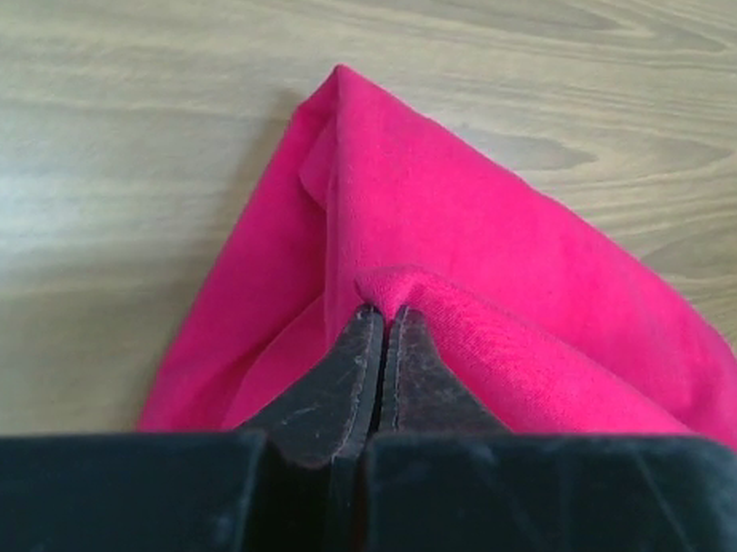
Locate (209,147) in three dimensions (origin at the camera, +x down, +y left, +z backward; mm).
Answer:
(-51, 63, -252)

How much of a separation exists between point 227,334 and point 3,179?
0.093 metres

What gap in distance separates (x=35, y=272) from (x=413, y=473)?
227 millimetres

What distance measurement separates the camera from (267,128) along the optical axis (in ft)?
0.860

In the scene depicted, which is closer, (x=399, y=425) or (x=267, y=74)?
(x=399, y=425)

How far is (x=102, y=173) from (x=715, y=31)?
0.393m

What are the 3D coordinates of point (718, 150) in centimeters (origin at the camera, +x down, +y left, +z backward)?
(-8.4, -23.6, -40.0)

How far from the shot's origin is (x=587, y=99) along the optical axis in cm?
34.4

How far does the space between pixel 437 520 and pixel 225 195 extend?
0.236m

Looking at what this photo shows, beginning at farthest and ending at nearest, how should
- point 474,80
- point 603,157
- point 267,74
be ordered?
point 603,157 → point 474,80 → point 267,74

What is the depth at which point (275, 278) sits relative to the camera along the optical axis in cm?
24.8

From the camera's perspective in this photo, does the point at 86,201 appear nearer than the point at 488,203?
Yes

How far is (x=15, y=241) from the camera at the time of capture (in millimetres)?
224

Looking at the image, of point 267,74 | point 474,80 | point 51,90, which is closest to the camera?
point 51,90

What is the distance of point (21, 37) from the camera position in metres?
0.223

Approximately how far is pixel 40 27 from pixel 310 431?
21.2 cm

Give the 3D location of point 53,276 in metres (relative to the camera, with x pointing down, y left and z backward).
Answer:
(0.000, 0.111, -0.229)

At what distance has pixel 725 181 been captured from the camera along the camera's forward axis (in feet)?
1.324

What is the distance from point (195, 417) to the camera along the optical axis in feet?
0.777

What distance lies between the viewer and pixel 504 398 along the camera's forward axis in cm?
16.7

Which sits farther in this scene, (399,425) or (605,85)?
(605,85)

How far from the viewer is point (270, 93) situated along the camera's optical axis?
26.3 centimetres

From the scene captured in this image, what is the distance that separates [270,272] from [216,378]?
0.148 ft
